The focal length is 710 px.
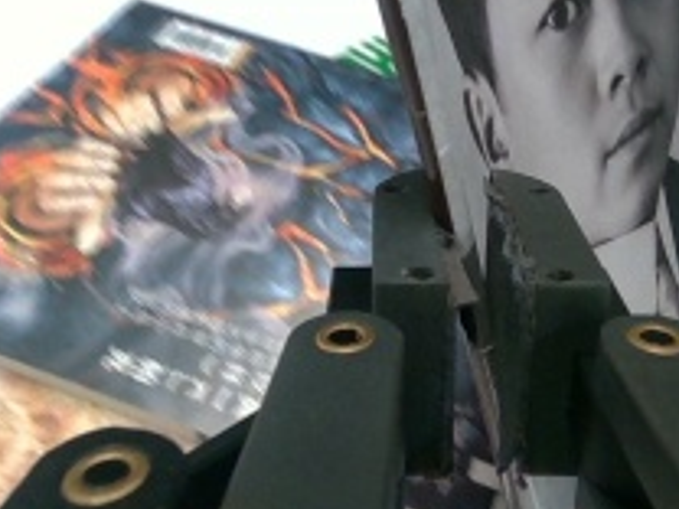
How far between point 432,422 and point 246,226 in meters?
0.18

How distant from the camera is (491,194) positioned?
0.11 m

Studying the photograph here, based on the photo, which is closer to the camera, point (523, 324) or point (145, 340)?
point (523, 324)

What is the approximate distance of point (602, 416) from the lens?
7.3 centimetres

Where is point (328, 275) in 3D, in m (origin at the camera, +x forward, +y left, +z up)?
(0.245, 0.003, -0.007)

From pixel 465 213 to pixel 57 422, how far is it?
0.16 meters

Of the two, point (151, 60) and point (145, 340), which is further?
point (151, 60)

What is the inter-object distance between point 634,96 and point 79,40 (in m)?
0.29

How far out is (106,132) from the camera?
282mm

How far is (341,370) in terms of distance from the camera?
72mm

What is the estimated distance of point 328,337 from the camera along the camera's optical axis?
0.08 meters

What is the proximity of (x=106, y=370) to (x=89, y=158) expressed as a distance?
0.09 m

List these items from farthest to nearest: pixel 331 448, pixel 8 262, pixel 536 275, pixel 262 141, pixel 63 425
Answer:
pixel 262 141 → pixel 8 262 → pixel 63 425 → pixel 536 275 → pixel 331 448

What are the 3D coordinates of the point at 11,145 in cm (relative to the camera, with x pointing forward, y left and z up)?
(27.4, 12.0, 4.1)

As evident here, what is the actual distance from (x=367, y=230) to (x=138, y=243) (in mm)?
79

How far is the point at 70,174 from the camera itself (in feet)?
0.88

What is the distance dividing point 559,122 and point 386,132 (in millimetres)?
142

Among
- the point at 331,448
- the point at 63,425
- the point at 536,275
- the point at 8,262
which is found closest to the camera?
the point at 331,448

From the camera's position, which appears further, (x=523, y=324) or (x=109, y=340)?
(x=109, y=340)

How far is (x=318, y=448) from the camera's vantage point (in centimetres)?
6.1

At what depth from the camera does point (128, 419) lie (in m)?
0.22

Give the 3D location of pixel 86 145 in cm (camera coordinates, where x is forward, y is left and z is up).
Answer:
(27.7, 9.4, 4.1)

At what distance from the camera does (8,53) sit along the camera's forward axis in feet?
1.18
